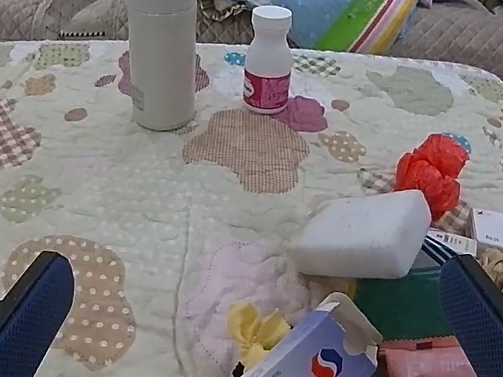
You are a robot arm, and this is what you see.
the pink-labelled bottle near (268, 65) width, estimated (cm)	4.8
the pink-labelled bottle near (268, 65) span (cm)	11.3
